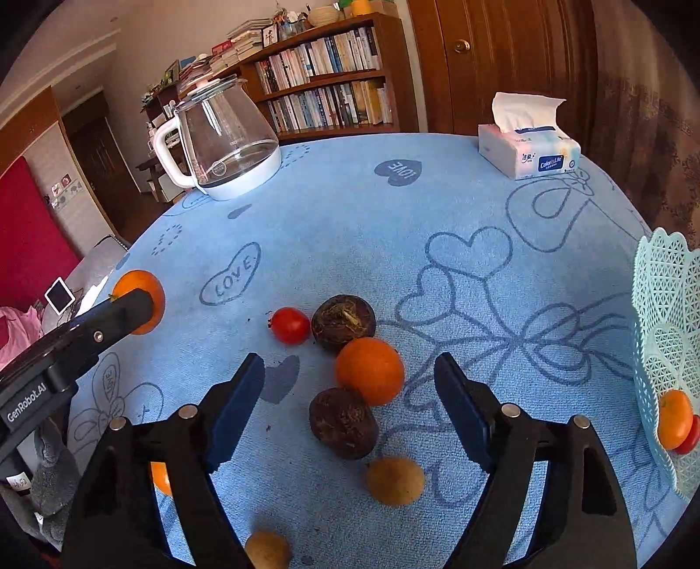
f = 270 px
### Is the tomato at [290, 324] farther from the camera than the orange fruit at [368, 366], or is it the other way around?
tomato

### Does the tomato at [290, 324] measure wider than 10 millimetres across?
yes

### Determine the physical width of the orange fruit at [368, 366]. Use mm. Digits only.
37

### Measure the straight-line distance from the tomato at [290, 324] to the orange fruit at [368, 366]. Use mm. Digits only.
67

